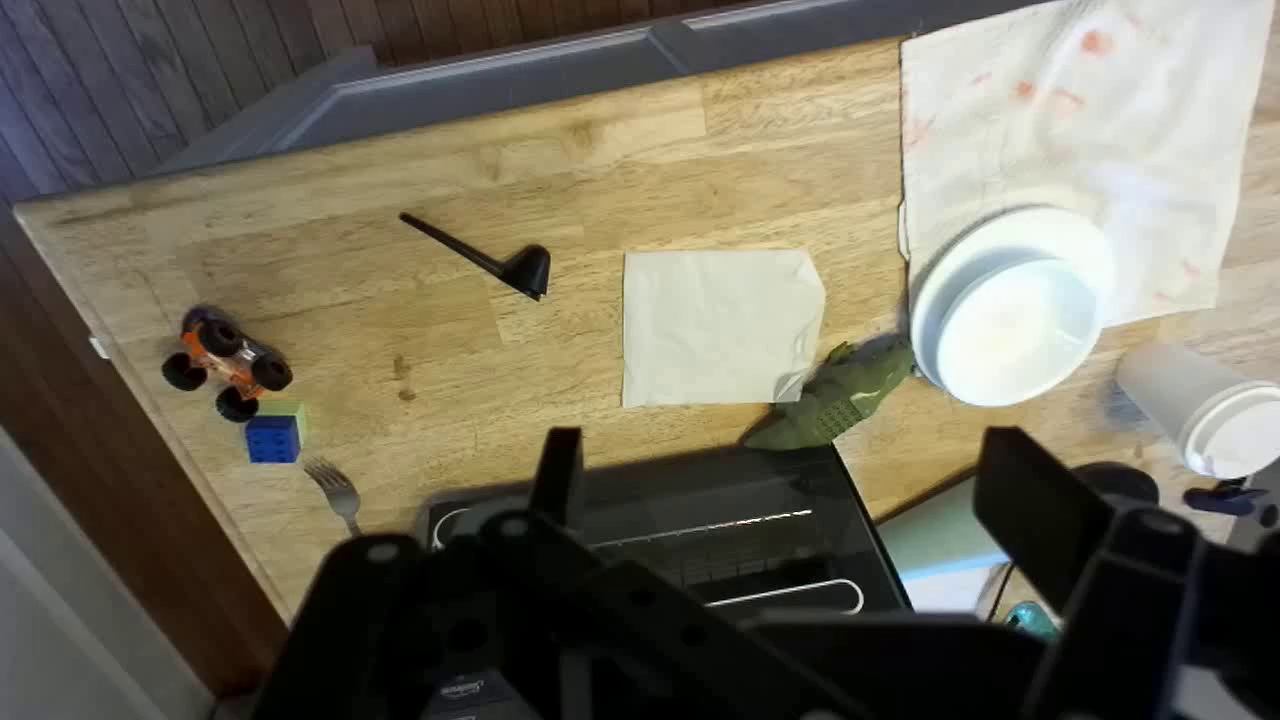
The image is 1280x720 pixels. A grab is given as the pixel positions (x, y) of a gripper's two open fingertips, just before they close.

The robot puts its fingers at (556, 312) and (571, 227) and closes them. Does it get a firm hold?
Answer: No

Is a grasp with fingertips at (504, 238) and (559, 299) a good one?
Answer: Yes

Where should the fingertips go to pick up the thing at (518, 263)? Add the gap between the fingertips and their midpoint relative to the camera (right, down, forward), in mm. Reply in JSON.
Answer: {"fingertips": [[520, 308], [538, 222]], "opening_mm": 71, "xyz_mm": [-87, -73, 544]}

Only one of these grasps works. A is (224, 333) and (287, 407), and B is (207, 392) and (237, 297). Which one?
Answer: B

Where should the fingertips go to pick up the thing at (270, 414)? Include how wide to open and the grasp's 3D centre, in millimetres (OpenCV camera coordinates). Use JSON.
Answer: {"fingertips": [[209, 392], [298, 349]], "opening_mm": 81, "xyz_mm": [-298, 5, 558]}

